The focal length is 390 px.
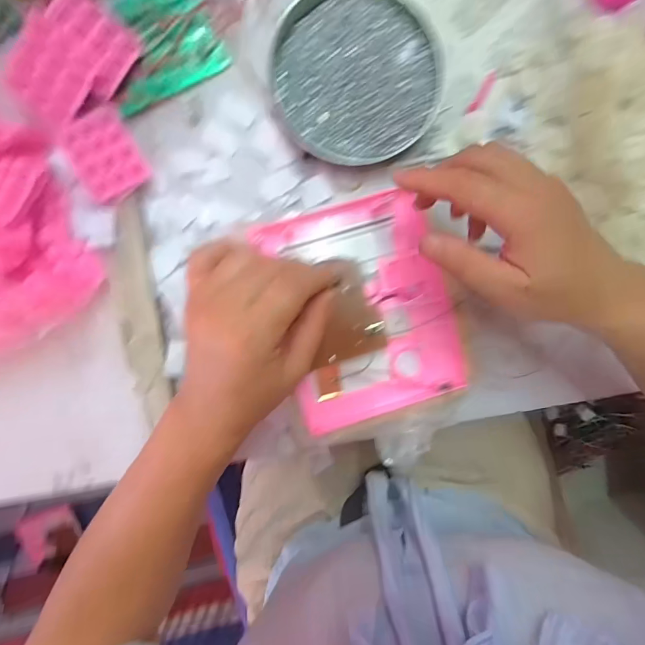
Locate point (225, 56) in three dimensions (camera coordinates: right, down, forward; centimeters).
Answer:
(-7.9, -21.5, 33.9)

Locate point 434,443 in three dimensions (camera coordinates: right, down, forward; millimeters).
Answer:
(120, 132, 400)

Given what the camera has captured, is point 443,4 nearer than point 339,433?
No

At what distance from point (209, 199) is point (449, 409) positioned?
0.888ft

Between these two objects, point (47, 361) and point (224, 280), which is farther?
point (47, 361)

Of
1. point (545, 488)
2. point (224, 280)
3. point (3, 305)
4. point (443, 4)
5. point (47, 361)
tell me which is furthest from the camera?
point (545, 488)

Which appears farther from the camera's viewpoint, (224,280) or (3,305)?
(3,305)

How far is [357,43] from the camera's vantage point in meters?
0.332

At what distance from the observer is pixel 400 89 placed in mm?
329

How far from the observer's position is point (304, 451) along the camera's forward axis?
1.246ft

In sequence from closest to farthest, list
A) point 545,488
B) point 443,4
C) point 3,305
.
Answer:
point 3,305, point 443,4, point 545,488

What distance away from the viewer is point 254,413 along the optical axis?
237 mm

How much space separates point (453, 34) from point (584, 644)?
1.459 feet

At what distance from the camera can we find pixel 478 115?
1.139 feet

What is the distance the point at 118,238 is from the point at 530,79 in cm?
37.0

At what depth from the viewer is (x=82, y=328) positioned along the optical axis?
317 millimetres

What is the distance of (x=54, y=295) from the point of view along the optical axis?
0.277 m

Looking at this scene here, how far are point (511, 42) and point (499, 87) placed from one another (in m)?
0.037

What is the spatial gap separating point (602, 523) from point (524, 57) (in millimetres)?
852

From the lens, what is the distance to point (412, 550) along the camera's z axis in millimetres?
265

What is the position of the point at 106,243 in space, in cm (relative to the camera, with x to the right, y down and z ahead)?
(-17.1, -6.1, 31.9)

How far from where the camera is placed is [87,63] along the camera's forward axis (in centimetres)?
31.1

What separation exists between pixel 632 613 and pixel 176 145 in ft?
1.471
